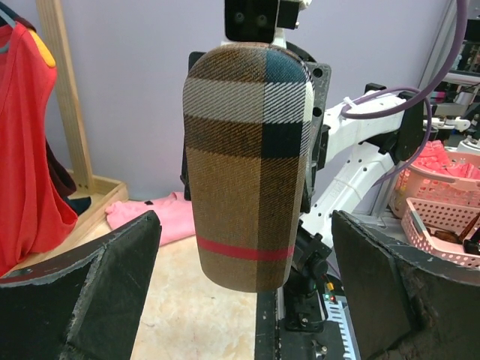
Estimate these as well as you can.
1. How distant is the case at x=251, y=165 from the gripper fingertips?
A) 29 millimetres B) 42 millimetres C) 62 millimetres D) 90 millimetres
A
